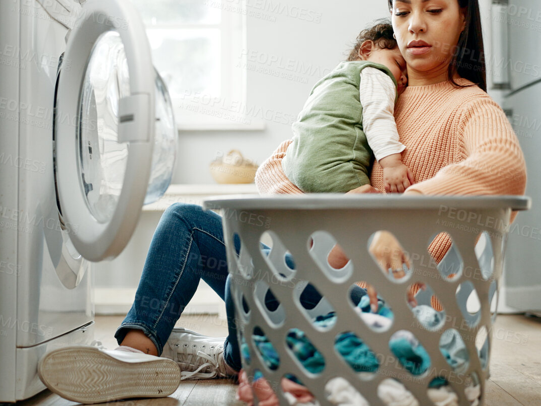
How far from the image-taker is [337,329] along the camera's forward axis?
820mm

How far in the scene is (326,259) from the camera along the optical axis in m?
1.09

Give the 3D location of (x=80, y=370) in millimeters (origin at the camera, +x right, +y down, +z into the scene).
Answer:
(-292, 258, 1082)

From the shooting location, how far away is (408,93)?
1211mm

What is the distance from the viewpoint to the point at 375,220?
0.80m

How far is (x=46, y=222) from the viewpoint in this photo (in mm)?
1172

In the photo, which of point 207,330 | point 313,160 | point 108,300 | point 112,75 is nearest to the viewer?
point 313,160

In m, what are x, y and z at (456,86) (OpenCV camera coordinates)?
(0.31, -0.19, 1.17)

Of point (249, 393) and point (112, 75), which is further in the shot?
point (112, 75)

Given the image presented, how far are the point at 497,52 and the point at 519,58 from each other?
0.22 m

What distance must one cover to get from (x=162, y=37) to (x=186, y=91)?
0.25 m

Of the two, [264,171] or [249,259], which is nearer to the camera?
[249,259]

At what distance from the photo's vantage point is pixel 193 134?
2773 mm

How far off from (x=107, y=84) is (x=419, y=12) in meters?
0.58

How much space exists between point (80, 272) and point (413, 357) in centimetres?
76

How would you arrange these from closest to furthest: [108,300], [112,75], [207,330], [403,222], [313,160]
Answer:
[403,222]
[313,160]
[112,75]
[207,330]
[108,300]

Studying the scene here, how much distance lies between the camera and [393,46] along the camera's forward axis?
1297 mm

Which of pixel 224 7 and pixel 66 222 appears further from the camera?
pixel 224 7

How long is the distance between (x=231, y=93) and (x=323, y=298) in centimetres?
200

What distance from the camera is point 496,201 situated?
80 cm

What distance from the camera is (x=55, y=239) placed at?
1.21 meters

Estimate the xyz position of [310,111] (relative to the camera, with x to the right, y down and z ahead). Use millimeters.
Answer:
(66, -150, 1144)

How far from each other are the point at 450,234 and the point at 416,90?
450 millimetres
